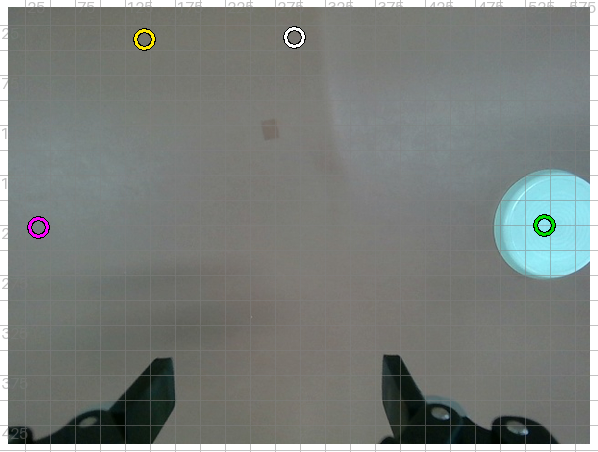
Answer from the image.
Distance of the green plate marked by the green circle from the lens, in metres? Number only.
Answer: 0.559
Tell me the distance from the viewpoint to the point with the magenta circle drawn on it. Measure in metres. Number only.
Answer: 0.566
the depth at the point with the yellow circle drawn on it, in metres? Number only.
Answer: 0.538
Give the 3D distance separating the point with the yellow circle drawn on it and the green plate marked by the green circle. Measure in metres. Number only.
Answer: 0.692
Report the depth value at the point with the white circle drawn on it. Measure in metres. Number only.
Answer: 0.541
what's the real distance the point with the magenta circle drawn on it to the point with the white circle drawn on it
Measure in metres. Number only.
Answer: 0.510
